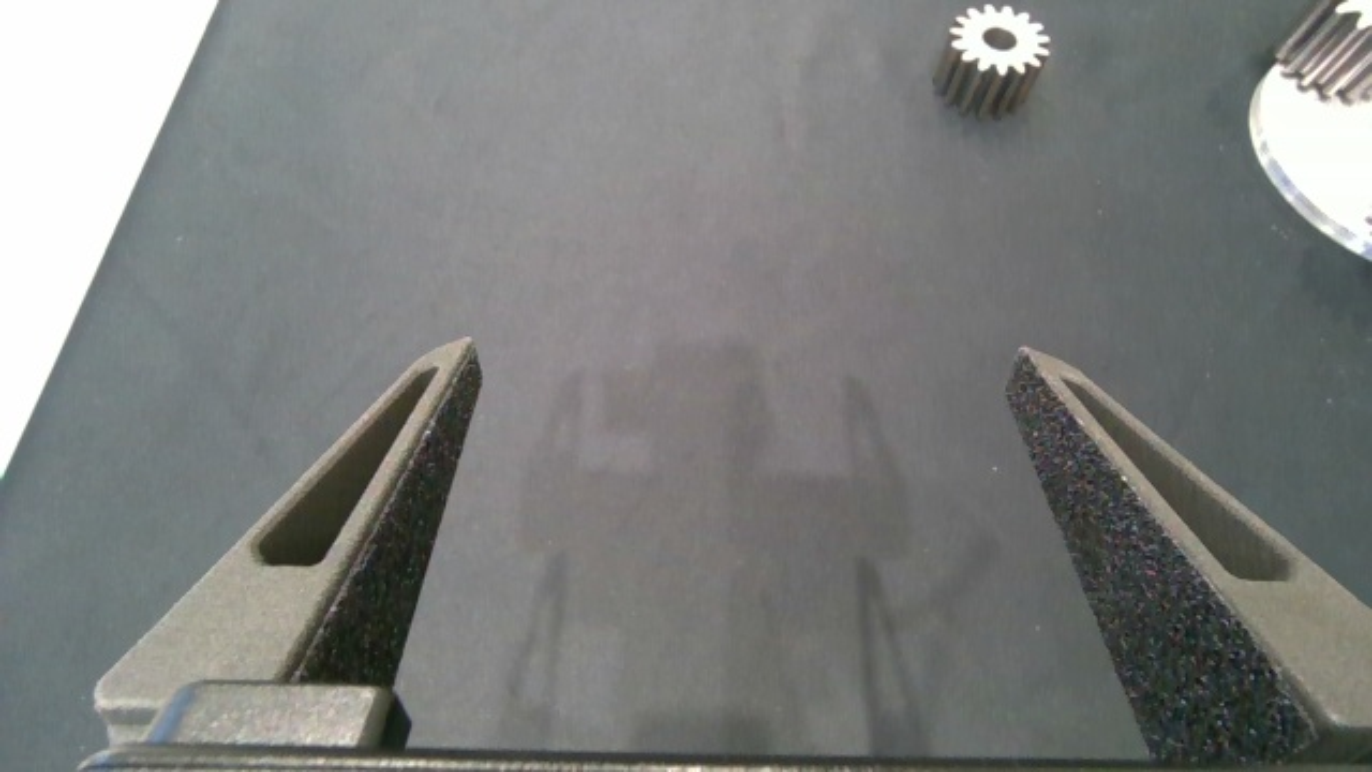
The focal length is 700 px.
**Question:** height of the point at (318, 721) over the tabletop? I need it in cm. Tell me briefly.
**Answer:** It's 17.3 cm up.

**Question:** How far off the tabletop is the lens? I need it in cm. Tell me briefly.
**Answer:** The camera is at 24.0 cm.

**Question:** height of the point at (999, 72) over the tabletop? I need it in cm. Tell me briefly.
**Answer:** It's 2.5 cm up.

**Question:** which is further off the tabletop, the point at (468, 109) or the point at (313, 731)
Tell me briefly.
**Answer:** The point at (313, 731) is higher.

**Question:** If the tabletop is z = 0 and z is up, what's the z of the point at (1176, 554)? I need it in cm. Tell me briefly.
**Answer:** It's 15.7 cm up.

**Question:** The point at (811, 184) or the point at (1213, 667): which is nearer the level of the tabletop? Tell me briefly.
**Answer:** It's the point at (811, 184).

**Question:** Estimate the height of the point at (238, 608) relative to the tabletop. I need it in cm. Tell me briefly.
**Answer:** Its height is 16.6 cm.

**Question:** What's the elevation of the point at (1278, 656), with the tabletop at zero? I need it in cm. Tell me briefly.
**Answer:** It's 16.6 cm up.

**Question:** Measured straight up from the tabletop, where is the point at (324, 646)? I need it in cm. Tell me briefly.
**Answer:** Its height is 16.5 cm.

